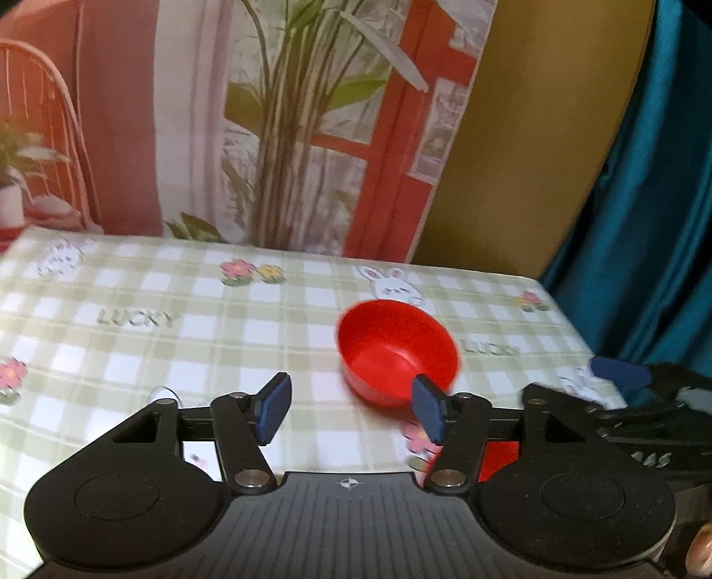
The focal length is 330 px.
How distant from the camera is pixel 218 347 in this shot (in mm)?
286

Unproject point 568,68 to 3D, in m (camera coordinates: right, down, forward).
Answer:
(0.314, -0.318, 0.301)

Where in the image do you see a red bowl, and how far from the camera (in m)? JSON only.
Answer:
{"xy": [396, 352], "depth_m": 0.324}

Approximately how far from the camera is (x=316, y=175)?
1.321 ft

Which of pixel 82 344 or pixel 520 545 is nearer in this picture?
pixel 520 545

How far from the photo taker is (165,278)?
0.336 metres

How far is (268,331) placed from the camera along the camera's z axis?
0.318 m

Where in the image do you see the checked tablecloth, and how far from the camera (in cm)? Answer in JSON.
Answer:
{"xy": [178, 356], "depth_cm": 26.5}

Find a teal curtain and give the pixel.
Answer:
(645, 223)

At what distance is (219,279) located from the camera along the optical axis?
35.9 cm

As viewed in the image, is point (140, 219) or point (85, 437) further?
point (140, 219)

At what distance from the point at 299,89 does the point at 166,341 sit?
302mm

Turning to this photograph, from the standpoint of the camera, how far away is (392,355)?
1.055 feet

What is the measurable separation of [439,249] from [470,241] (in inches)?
2.11

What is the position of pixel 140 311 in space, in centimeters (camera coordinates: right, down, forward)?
(-21.3, 2.0, 29.0)

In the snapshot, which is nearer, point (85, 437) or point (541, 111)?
point (85, 437)

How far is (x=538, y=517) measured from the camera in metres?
0.040

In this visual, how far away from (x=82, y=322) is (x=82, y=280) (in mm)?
74

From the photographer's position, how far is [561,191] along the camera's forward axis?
446mm

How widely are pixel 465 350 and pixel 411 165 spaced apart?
0.796 feet
